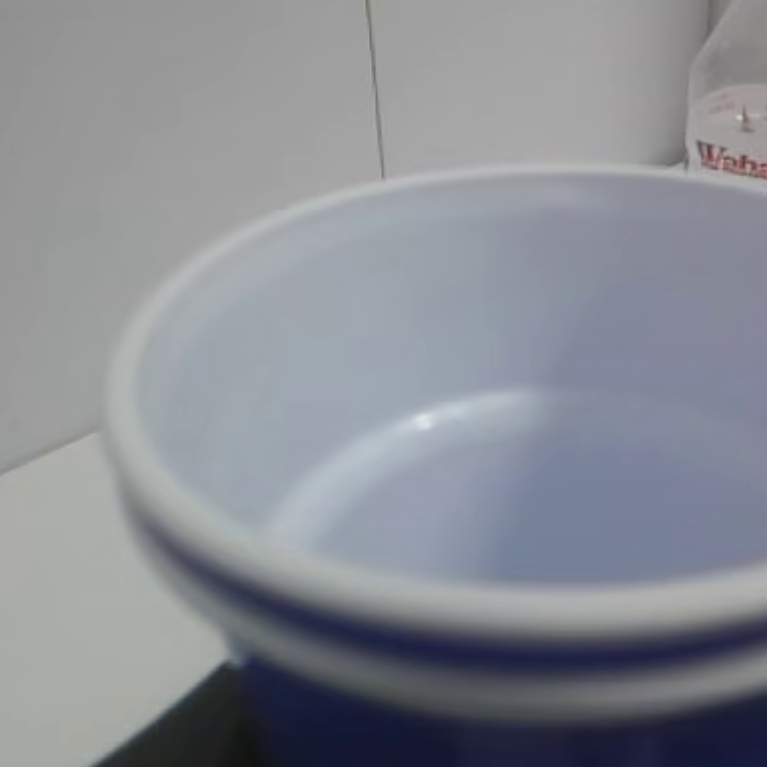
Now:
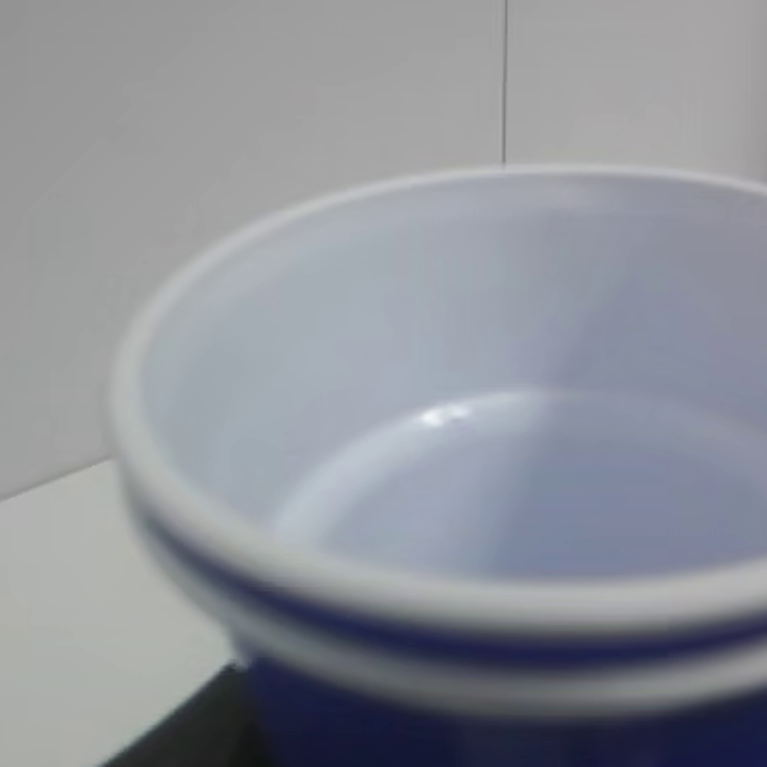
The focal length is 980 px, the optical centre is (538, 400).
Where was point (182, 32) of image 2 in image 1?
[28, 33]
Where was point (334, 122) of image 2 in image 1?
[203, 118]
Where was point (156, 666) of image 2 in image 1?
[53, 696]
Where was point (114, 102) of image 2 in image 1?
out of view
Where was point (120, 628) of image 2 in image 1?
[13, 660]
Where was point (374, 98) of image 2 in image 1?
[244, 90]
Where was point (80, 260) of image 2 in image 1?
out of view
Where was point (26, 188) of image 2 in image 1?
out of view
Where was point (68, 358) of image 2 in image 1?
out of view
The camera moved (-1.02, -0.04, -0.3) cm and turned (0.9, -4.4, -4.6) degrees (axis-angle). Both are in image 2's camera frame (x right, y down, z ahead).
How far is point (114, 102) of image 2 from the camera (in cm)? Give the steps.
Same point in image 1: out of view, so can't triangulate
Estimated depth ≈ 36.4 cm
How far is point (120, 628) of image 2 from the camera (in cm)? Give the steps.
Same point in image 1: (13, 660)
Lens distortion: small
With the camera's turn undone = (13, 660) rotated by (-0.9, 4.4, 4.6) degrees = (86, 628)
Shift in x = 86 − 120 = -34 px
Pixels from centre = 86 − 538 = -452 px
Depth = (focal length × move right − pixels from centre × move ahead) ÷ shift = (980 × (-1.02) − (-452) × (-0.3)) ÷ (-34) = (-999.6 − 135.6) ÷ (-34) = -1135.2 ÷ (-34) = 33.4 cm
